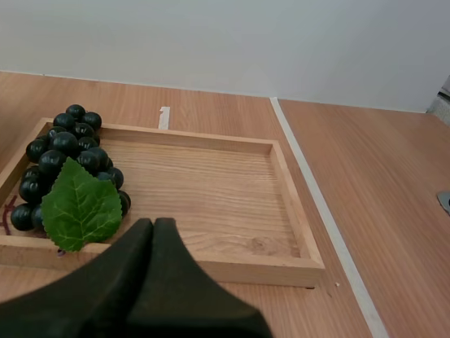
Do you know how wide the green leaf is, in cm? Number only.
5.3
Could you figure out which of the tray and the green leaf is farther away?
tray
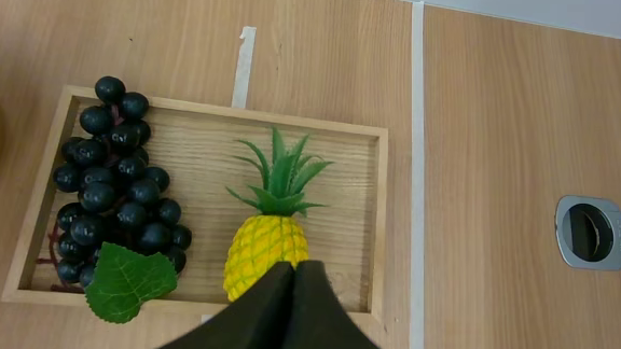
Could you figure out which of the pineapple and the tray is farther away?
tray
